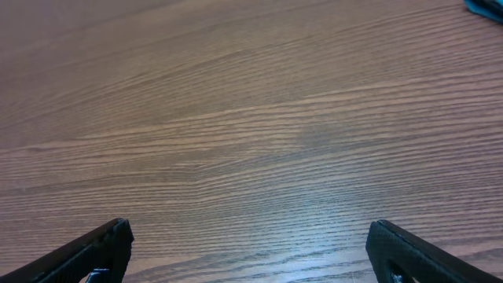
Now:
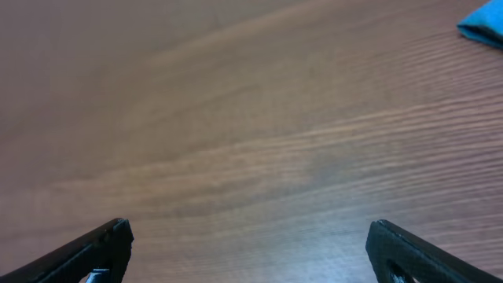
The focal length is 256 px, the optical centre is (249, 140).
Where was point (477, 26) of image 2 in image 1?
[483, 0]
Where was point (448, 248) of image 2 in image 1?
[434, 218]
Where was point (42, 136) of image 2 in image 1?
[18, 94]
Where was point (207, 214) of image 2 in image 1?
[193, 178]
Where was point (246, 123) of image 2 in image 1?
[238, 89]
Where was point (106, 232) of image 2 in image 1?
on the gripper
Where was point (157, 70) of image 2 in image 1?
[145, 30]
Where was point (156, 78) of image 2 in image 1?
[143, 38]
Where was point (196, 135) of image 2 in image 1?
[184, 99]
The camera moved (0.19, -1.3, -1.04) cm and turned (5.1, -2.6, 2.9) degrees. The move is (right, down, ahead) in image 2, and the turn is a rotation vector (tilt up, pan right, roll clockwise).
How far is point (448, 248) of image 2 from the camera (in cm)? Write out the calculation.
In image 1: (434, 218)
Lens distortion: small
Corrected for the turn = (434, 218) rotated by (-5.1, 2.6, -2.9) degrees = (463, 236)
Shift in x = 463 - 448 = 15 px
Pixels from centre = 463 - 249 = 214 px
Depth = (focal length * move right - pixels from centre * move ahead) / shift = (256 * 0.19 - 214 * (-1.04)) / 15 = (48.64 - (-222.56)) / 15 = 271.2 / 15 = 18.1 cm
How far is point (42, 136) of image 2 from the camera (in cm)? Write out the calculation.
In image 1: (18, 94)
Lens distortion: small
Corrected for the turn = (18, 94) rotated by (-5.1, 2.6, -2.9) degrees = (39, 129)
Shift in y = 129 - 136 = -7 px, too small to triangulate
Depth: about 52.0 cm
